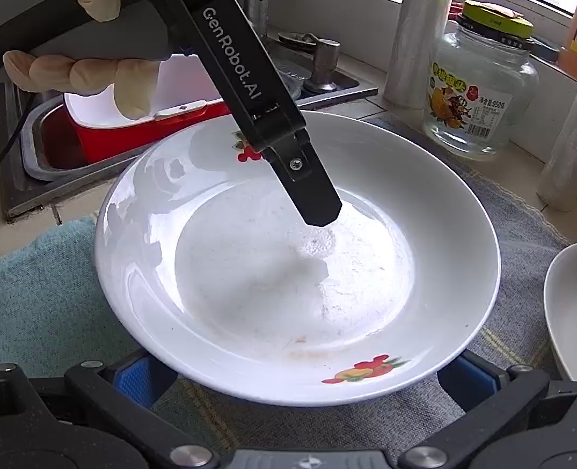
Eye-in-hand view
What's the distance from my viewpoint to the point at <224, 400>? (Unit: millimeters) 180 mm.
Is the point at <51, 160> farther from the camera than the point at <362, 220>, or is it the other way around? The point at <51, 160>.
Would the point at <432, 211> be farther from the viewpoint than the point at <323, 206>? Yes.
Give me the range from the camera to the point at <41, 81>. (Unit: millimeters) 157 mm.
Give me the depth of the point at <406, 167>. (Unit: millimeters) 201 mm.
